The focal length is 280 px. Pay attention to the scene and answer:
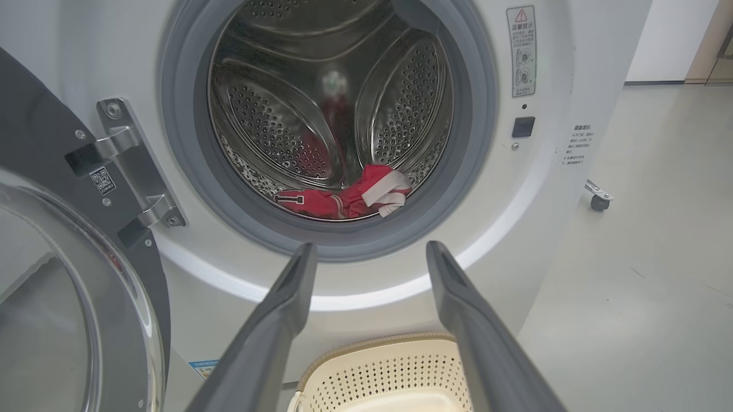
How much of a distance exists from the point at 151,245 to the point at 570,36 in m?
0.409

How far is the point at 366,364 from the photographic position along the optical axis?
1.384ft

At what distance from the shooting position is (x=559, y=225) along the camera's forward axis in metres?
0.339

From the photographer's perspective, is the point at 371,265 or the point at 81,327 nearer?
the point at 81,327

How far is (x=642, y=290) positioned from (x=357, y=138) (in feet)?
2.443

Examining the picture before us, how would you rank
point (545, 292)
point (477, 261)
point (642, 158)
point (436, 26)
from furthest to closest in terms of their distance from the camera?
point (642, 158) → point (545, 292) → point (477, 261) → point (436, 26)

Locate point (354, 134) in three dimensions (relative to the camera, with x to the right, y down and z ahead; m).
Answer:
(-0.023, -0.140, 0.582)

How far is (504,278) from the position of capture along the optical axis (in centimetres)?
38.1

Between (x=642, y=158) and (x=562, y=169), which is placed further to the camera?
(x=642, y=158)

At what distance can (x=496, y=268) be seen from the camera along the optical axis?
366 mm

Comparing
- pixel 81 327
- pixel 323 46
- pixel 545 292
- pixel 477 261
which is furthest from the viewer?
pixel 545 292

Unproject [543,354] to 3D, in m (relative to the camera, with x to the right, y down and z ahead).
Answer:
(0.335, 0.287, 0.519)

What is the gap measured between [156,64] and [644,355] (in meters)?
0.848

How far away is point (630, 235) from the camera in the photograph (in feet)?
2.586

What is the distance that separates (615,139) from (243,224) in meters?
1.804

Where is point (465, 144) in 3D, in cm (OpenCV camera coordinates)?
(10.3, -6.0, 28.7)

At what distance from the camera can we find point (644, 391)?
0.447 m

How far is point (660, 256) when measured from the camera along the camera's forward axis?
2.330ft

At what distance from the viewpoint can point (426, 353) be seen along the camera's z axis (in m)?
0.424

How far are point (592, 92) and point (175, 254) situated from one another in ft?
1.474

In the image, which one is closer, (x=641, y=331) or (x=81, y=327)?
(x=81, y=327)

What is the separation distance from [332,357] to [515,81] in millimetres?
411

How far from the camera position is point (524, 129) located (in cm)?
28.2
